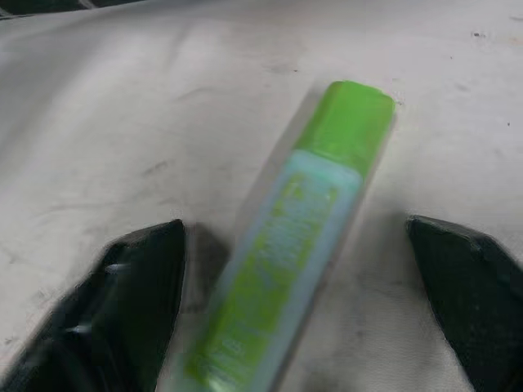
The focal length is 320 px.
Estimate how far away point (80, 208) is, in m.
0.12
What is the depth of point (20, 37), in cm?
17.2
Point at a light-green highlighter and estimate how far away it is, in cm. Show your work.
Location: (287, 244)
Edge pixels: (250, 227), (327, 263)
Size in pixels = sqrt((327 - 250)^2 + (263 - 227)^2) = 85 px
Real size: about 2.4 cm
Depth = focal length * real size / size in pixels = 320 * 2.4 / 85 = 9.0 cm
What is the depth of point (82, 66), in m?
0.15
